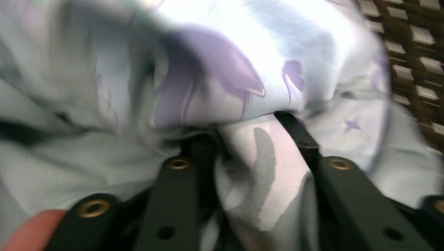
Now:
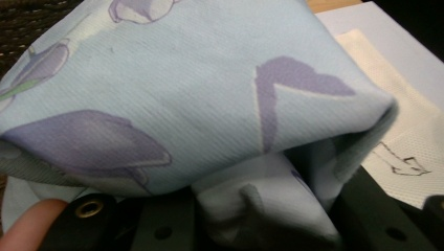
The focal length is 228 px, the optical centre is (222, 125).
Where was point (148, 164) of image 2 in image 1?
moved
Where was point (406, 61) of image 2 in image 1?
out of view
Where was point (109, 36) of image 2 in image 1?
out of view
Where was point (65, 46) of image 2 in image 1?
out of view
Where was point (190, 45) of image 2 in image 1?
out of view
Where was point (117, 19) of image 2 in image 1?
out of view
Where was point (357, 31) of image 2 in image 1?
out of view
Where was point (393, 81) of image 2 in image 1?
out of view
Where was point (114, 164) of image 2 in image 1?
moved
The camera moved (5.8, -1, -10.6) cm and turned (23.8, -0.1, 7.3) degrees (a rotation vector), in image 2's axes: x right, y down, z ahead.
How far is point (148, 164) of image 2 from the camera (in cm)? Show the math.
In image 1: it moved, so can't triangulate
Depth ~ 6.3 cm
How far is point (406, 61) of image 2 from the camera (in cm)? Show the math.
In image 1: out of view, so can't triangulate
Depth ~ 39.8 cm
